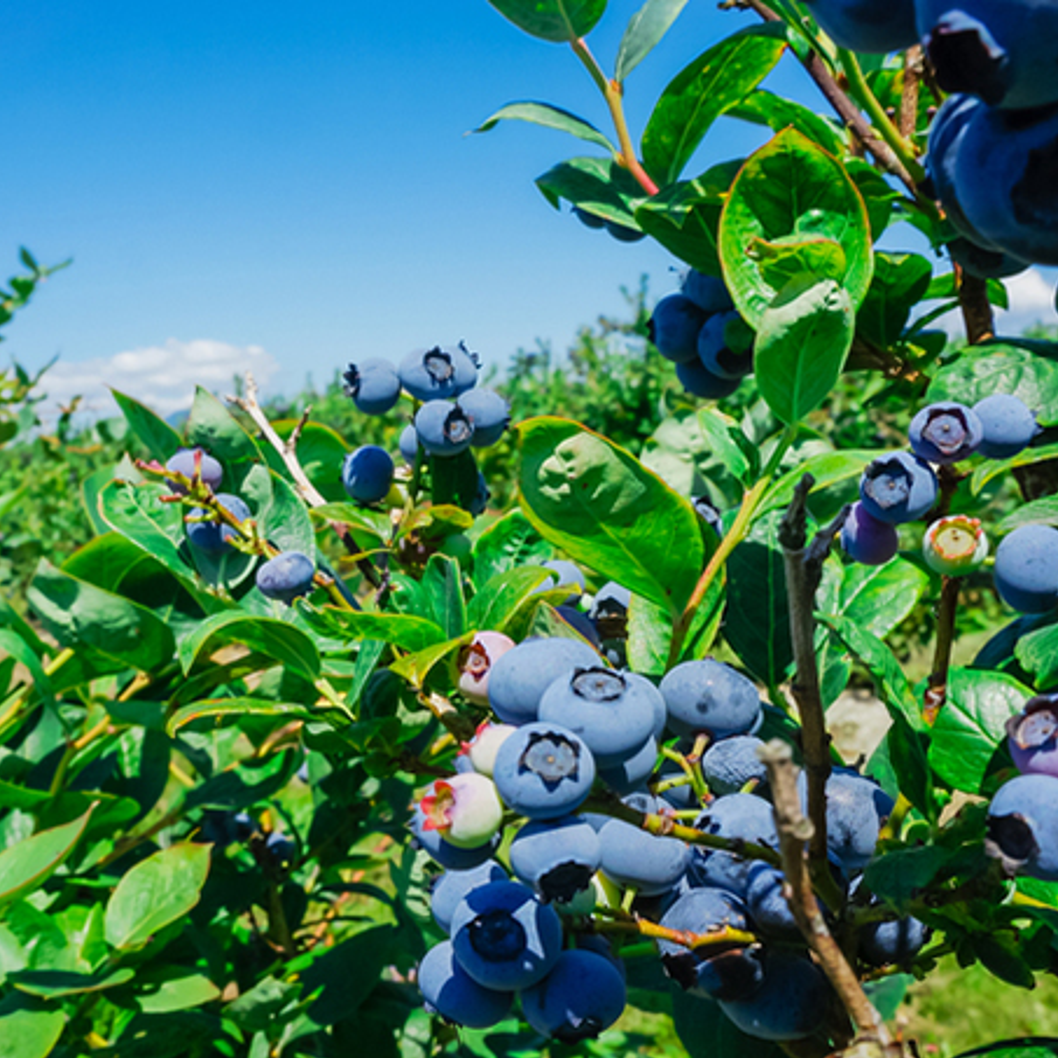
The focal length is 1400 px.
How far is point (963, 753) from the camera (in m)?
0.16
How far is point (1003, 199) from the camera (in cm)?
10.3
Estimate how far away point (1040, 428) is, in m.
0.19
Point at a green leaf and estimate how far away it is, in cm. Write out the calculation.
Pixel: (797, 267)
Edges: (790, 129), (802, 419)
Size in the image = √((802 - 790)² + (419 - 129)²) = 290 px
Real size ≈ 3.2 cm
Distance from the camera = focal length · real size / size in the image = 1400 · 3.2 / 290 = 15.4 cm
